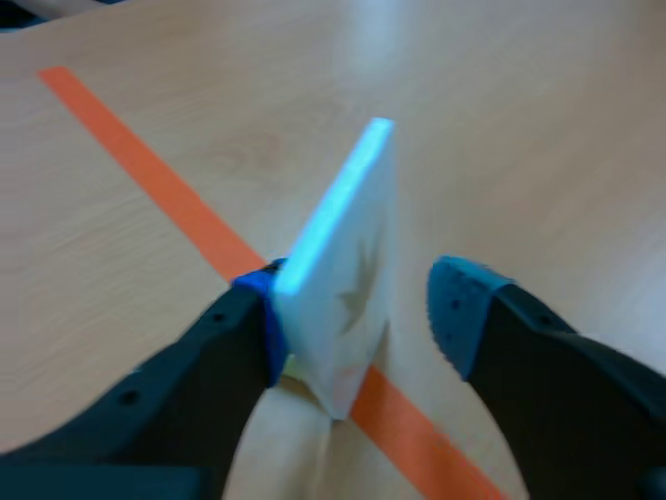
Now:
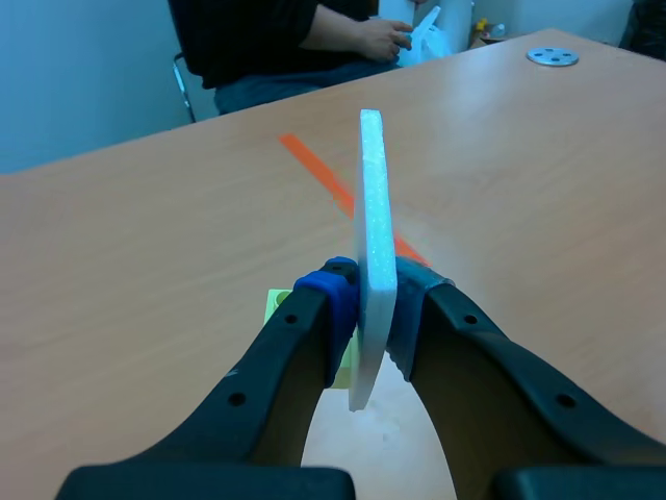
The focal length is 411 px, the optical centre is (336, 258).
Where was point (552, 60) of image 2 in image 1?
out of view
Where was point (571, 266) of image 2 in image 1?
[494, 239]
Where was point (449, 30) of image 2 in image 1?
out of view
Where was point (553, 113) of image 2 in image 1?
[451, 16]
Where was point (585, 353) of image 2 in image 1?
hidden
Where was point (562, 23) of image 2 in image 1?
out of view
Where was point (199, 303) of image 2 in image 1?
out of view
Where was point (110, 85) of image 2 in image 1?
out of view
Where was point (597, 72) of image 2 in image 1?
out of view
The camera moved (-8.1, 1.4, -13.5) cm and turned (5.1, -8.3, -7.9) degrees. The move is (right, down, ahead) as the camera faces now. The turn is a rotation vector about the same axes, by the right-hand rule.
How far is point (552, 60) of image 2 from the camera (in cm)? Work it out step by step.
Same point in image 1: out of view, so can't triangulate
Depth ≈ 57.9 cm
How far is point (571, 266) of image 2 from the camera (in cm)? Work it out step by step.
Same point in image 1: (494, 239)
Lens distortion: small
Without the rotation = (494, 239) rotated by (-5.1, 8.3, 7.9) degrees = (566, 303)
Shift in y = 303 - 266 = 37 px
Pixels from centre = 303 - 258 = 45 px
Depth = (focal length · move down - pixels from centre · move ahead) / shift = (411 · 1.4 - 45 · (-13.5)) / 37 = (575.4 - (-607.5)) / 37 = 1182.9 / 37 = 32.0 cm
